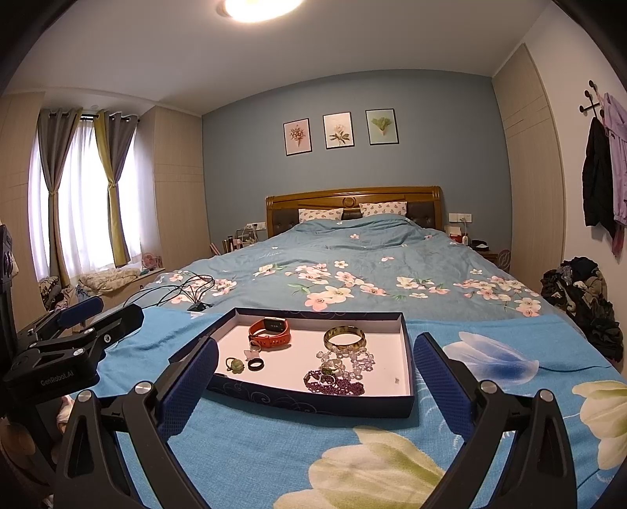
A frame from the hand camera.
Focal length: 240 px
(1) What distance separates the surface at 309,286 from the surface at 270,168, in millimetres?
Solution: 2177 millimetres.
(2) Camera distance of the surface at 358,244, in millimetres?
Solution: 1548 millimetres.
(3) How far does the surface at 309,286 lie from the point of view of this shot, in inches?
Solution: 28.3 inches.
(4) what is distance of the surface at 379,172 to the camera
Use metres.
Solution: 2.173 metres.
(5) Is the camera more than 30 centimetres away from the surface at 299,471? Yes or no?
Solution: No.
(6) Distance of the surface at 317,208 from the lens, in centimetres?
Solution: 234.8 centimetres.
